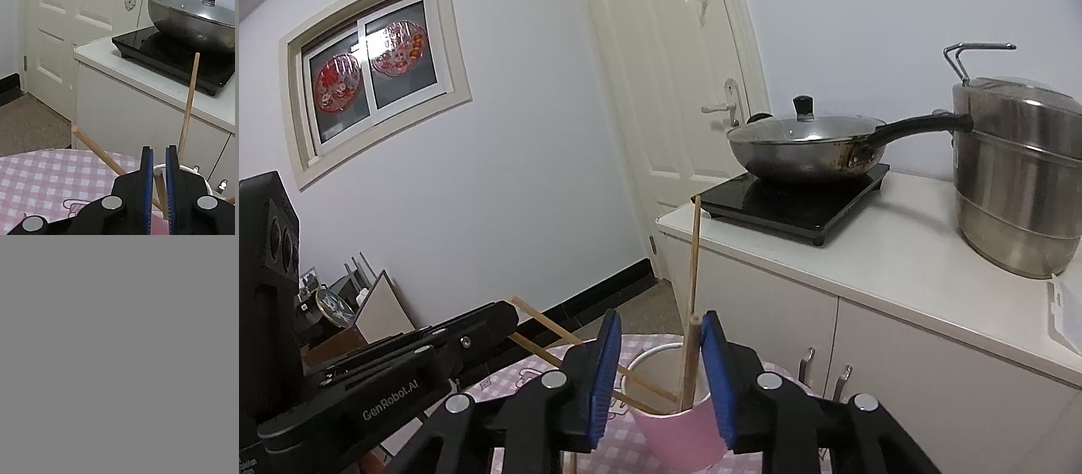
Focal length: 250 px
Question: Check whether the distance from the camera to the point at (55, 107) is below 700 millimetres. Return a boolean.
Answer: False

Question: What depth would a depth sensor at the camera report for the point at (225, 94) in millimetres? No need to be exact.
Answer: 512 millimetres.

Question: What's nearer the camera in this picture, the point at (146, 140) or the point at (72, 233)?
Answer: The point at (72, 233).

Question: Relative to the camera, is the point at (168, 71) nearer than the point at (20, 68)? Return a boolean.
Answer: True

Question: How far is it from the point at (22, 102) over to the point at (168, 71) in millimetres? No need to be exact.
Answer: 1393 millimetres.

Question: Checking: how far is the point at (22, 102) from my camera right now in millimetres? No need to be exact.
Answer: 1688 millimetres.

